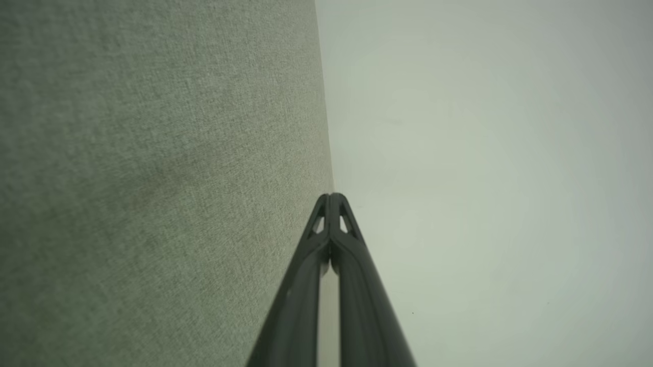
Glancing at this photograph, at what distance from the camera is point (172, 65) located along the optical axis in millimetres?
106

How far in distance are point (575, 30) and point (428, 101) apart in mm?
268

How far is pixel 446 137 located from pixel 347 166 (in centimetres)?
22.5

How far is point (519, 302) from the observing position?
0.635 m

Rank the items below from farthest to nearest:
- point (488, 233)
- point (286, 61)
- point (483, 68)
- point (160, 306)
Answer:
point (488, 233) → point (483, 68) → point (286, 61) → point (160, 306)

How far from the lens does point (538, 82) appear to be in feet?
1.450

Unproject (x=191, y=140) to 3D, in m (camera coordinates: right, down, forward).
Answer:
(-0.065, -0.028, 0.119)

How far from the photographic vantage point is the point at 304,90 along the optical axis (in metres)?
0.252

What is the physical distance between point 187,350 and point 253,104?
0.490ft

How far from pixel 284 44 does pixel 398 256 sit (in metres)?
0.618

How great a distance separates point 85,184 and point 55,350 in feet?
0.190

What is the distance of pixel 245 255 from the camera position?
166mm

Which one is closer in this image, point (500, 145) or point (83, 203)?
point (83, 203)

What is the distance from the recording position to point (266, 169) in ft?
0.594

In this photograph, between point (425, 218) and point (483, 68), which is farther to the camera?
point (425, 218)

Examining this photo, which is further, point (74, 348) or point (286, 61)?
point (286, 61)

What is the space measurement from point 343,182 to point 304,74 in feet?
1.263

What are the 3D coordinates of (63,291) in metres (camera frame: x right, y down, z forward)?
(-0.088, 0.031, 0.079)

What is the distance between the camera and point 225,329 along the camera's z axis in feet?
0.503

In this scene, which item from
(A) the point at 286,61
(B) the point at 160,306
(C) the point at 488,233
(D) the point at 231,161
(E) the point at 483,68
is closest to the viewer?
(B) the point at 160,306

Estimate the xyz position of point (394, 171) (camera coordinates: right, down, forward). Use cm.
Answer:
(16.6, -6.6, 58.2)

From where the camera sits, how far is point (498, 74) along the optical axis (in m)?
0.451

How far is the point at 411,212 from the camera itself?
0.624 meters
